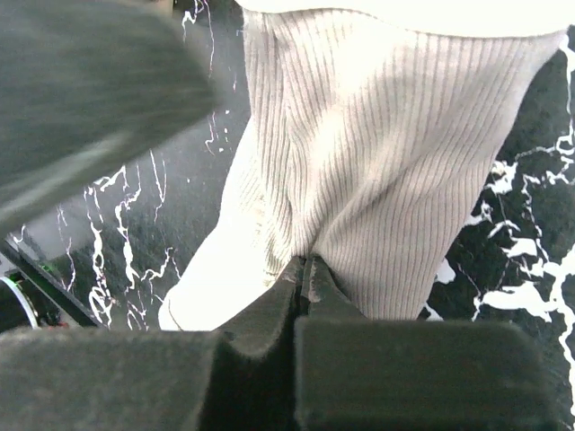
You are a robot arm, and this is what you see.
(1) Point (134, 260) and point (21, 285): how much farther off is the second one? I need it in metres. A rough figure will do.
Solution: roughly 0.12 meters
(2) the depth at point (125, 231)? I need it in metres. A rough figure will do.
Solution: roughly 0.24 meters
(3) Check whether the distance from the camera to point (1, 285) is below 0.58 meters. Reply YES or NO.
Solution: YES
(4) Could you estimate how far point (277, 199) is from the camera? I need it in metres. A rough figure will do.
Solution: roughly 0.14 meters
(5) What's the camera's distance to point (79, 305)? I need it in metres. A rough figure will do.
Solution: roughly 0.33 meters
